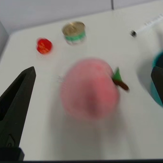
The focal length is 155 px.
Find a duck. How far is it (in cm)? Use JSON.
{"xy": [44, 45], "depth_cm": 42.6}
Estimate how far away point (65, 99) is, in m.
0.255
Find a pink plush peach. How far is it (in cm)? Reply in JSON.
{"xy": [90, 87], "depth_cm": 23.2}
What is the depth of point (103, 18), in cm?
50.8
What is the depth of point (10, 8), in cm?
50.9
